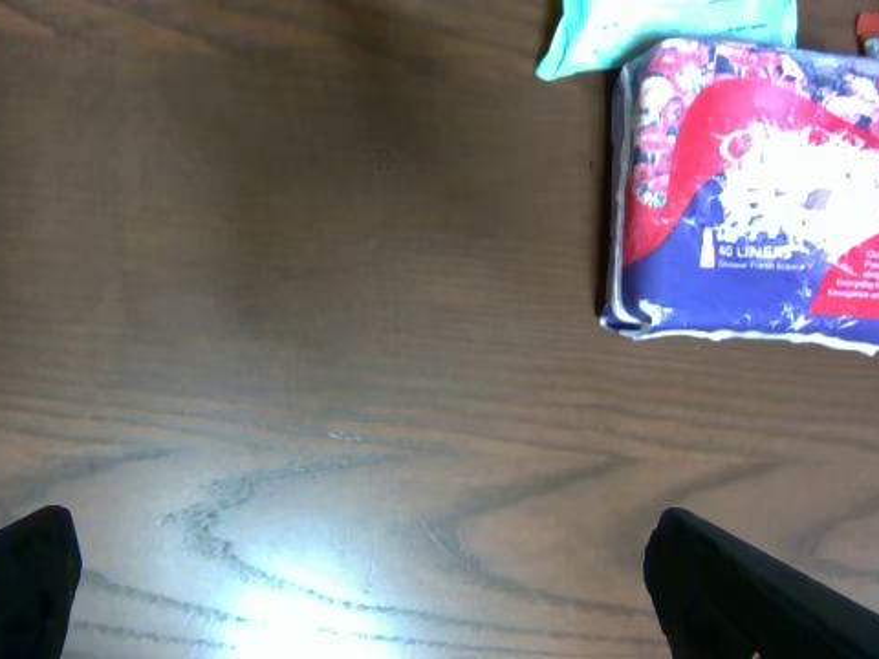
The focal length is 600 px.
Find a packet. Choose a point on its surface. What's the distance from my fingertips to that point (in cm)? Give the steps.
Where the fingertips would meet: at (356, 541), depth ≈ 9.5 cm
Packet: at (773, 136), depth ≈ 24.0 cm
Ahead = object depth − fingertip depth = 24.0 − 9.5 = 14.5 cm
Right of the fingertips ≈ 16.8 cm
Down from the fingertips ≈ -11.3 cm
Total distance = √(ahead² + right² + down²) = √(14.5² + 16.8² + (-11.3)²) = 24.9 cm
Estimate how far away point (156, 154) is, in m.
0.268
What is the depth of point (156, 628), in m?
0.266
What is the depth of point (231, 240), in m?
0.272
